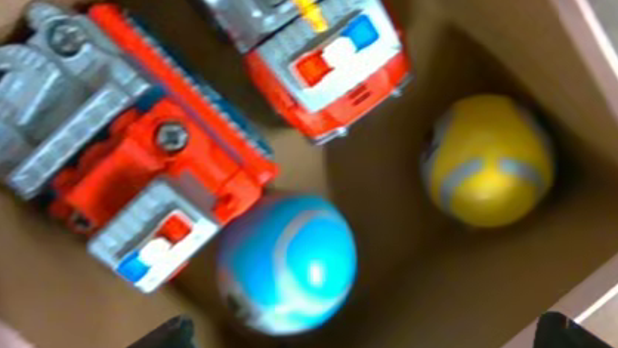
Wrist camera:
Operator: Between the yellow ball at (x=490, y=153) and the blue ball at (x=286, y=274), which has the smaller pixel column number, counting from the image's left edge: the yellow ball at (x=490, y=153) or the blue ball at (x=286, y=274)? Answer in JSON.
Robot: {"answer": "the blue ball"}
Operator: If you cut the picture in two and binned the half with the yellow ball at (x=490, y=153), which half, left or right, did you bin? Answer in JSON.
Robot: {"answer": "right"}
